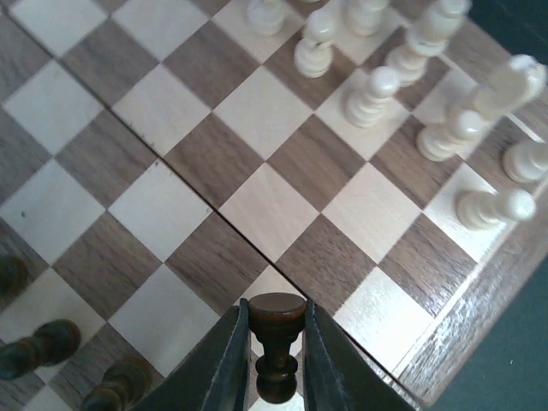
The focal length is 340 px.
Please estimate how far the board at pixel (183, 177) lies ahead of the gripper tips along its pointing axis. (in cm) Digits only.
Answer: 5.3
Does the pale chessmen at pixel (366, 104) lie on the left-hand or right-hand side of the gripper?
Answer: right
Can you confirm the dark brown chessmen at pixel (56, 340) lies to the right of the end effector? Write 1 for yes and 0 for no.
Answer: 0
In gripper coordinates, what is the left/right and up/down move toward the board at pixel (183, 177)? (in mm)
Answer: left: 38 and up: 24
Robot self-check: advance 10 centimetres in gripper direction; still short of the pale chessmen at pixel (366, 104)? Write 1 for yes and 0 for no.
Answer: 0
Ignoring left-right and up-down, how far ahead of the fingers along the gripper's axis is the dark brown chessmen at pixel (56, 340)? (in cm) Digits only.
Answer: 1.0
